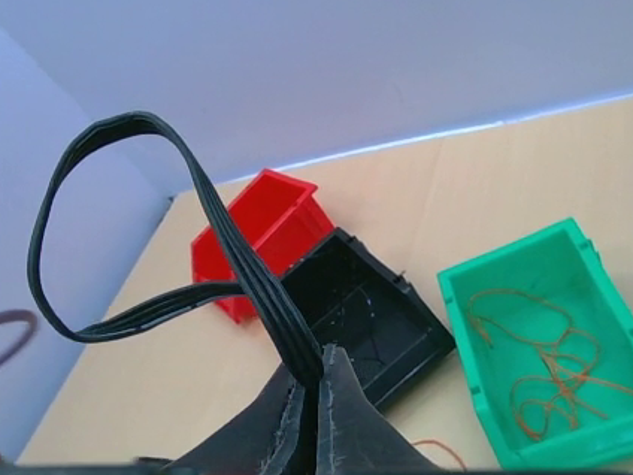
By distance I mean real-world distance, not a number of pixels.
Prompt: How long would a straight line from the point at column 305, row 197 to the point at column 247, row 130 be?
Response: 270 mm

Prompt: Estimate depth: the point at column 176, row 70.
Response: 861 mm

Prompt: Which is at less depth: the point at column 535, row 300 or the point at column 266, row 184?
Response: the point at column 535, row 300

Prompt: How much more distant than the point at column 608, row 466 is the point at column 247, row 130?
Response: 521 mm

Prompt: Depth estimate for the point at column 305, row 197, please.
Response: 681 mm

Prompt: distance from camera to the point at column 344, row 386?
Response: 112 mm

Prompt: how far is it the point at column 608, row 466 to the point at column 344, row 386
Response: 362 mm

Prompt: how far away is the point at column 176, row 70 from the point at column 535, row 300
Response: 599 mm

